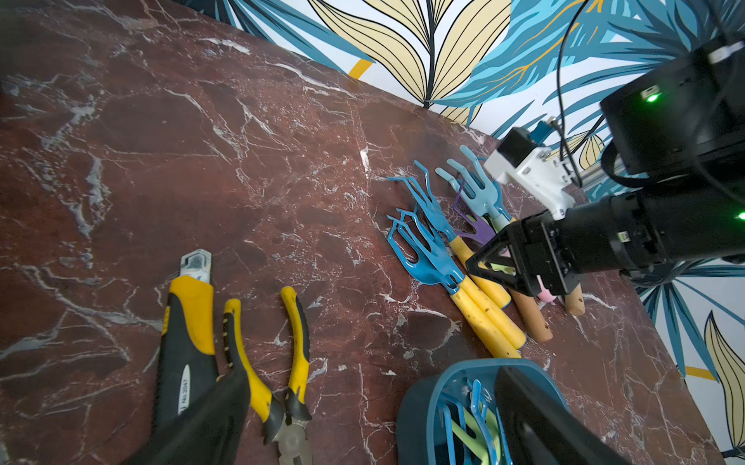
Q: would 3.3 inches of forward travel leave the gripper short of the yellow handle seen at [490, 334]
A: Yes.
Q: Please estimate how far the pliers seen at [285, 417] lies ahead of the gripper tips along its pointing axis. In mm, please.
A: Still 48 millimetres.
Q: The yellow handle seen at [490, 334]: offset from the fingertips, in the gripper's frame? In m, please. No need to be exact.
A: Move the gripper 0.14 metres to the right, 0.15 metres down and 0.15 metres forward.
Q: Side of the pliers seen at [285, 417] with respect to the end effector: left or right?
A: Looks like left.
